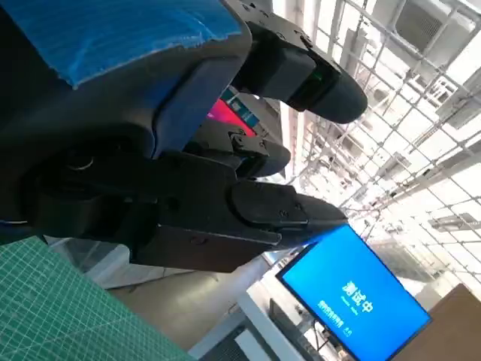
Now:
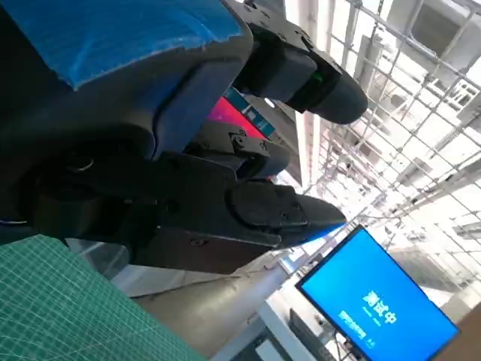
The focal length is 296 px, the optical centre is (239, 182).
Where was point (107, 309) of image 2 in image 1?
[77, 300]
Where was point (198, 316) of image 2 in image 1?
[179, 307]
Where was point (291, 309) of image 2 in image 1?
[271, 299]
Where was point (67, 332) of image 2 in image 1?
[29, 324]
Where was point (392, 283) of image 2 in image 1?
[370, 274]
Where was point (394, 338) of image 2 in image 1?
[371, 326]
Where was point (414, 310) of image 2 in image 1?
[390, 300]
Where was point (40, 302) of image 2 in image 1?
[1, 293]
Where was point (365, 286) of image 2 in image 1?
[345, 277]
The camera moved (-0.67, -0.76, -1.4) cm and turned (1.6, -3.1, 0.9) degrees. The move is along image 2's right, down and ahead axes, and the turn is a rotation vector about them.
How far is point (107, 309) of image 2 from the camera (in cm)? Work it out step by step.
Same point in image 1: (77, 300)
Lens distortion: small
With the camera's turn undone = (77, 300) rotated by (-1.6, 3.1, -0.9) degrees = (97, 309)
Parallax in x = 97 - 107 = -10 px
Pixels from centre = 97 - 239 = -142 px
Depth = (focal length * move right - pixels from centre * move ahead) / parallax = (296 * (-0.67) - (-142) * (-1.4)) / (-10) = (-198.32 - 198.8) / (-10) = -397.12 / (-10) = 39.7 cm
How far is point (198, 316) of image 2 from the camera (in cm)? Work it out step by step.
Same point in image 1: (179, 307)
Lens distortion: small
With the camera's turn undone = (179, 307) rotated by (-1.6, 3.1, -0.9) degrees = (197, 316)
Parallax in x = 197 - 198 = -1 px, too small to triangulate
Estimated depth: about 189.1 cm
